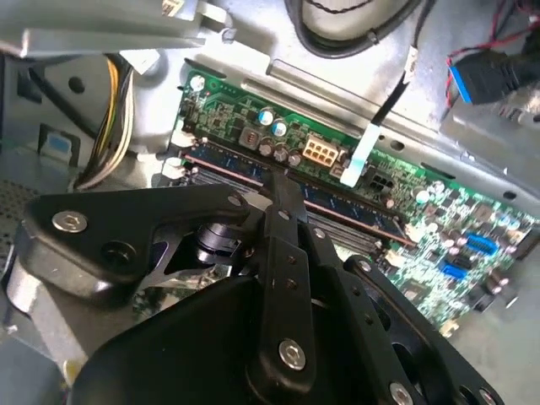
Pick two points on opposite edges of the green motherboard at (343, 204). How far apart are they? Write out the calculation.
Real size ~ 24.0 cm
Edges: (177, 123), (506, 284)
Size in pixels = sqrt((506 - 177)**2 + (284 - 123)**2) = 366 px
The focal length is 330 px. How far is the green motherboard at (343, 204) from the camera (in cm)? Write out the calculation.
Depth = focal length * real size / size in pixels = 330 * 24.0 / 366 = 21.6 cm
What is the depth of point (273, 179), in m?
0.152
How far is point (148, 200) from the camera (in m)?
0.089
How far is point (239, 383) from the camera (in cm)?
6.1
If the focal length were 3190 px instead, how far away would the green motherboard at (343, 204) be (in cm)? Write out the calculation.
Depth = focal length * real size / size in pixels = 3190 * 24.0 / 366 = 209.2 cm
